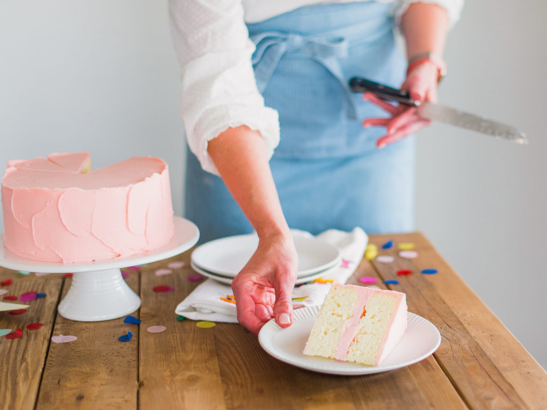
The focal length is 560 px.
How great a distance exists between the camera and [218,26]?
1.06 metres

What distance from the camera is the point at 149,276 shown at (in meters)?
1.12

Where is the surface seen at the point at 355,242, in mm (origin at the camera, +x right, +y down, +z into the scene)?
(176, 80, 1200)

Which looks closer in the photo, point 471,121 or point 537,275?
point 471,121

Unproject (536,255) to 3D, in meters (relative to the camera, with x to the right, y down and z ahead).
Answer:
(0.87, 0.17, 1.86)

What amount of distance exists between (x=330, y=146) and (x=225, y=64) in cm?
44

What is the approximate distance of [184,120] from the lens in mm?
1053

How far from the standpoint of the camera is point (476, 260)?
2039mm

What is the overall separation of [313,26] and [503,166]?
974 mm

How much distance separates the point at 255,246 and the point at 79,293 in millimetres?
381

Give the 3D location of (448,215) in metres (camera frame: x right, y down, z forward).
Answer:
(0.66, 0.04, 2.09)

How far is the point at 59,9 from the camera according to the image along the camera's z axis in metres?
1.69

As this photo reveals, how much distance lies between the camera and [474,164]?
6.55ft

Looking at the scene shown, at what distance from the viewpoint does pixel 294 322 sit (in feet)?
2.66

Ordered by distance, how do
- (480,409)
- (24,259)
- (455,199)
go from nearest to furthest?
(480,409) → (24,259) → (455,199)

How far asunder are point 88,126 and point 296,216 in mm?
797

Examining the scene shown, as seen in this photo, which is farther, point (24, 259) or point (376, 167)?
point (376, 167)

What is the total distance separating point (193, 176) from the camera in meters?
1.45

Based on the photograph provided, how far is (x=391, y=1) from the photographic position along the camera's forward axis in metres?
1.39

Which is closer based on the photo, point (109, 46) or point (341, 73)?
point (341, 73)

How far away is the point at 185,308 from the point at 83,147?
107 cm

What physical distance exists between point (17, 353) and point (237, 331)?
0.33 meters

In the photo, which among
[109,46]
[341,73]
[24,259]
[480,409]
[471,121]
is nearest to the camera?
[480,409]
